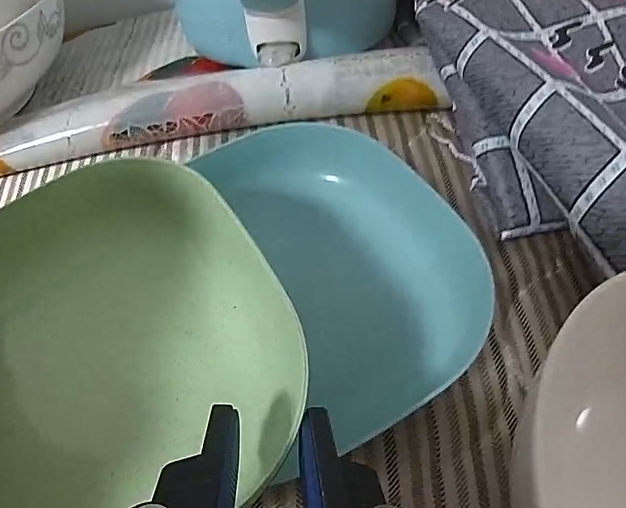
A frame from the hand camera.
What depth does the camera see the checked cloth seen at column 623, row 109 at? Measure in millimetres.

201 millimetres

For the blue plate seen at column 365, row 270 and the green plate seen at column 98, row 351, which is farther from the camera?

the blue plate

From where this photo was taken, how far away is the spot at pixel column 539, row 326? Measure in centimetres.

18.9 centimetres

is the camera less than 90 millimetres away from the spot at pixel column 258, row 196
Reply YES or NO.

NO

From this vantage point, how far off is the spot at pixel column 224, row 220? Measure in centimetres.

15.3 centimetres

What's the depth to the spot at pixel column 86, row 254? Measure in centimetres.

17.2 centimetres

